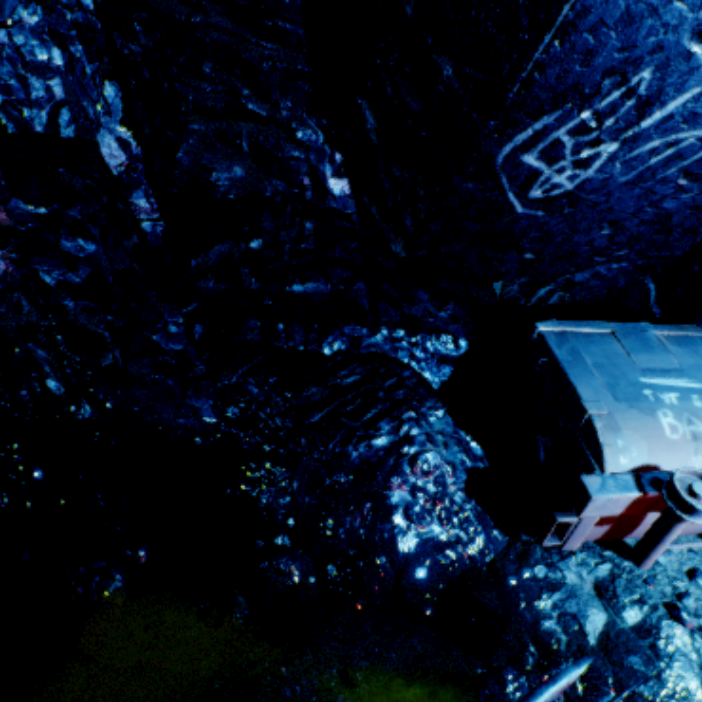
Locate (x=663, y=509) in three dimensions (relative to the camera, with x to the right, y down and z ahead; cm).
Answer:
(158, 80, 286)

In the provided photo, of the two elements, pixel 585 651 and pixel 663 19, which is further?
pixel 585 651

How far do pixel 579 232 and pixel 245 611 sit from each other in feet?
9.36

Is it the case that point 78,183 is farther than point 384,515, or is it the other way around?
point 78,183

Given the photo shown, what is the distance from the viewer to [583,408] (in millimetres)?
3008

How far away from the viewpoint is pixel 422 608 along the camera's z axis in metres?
2.63

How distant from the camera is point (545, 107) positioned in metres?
2.81

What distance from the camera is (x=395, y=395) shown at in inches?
126

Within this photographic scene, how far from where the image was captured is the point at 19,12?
9.65 feet

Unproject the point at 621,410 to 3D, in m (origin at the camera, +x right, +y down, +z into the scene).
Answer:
(1.42, 0.32, 3.03)

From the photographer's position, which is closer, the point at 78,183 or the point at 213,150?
the point at 78,183

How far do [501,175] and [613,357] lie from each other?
1214 millimetres

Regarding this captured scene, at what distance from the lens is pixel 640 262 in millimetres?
4000

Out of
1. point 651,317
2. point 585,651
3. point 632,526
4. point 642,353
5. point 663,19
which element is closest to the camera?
point 663,19

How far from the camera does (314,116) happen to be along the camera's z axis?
3.62 m

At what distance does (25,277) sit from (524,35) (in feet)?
7.75

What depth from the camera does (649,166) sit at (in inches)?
123

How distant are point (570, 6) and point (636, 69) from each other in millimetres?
459

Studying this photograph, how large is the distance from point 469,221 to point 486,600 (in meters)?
2.12

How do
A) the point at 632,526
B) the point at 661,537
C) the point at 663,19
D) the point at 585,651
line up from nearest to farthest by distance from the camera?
the point at 663,19, the point at 585,651, the point at 661,537, the point at 632,526

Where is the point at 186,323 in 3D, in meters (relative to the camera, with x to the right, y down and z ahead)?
(-0.83, -0.13, 3.28)

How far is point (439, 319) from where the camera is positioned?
147 inches

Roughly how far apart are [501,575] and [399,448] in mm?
796
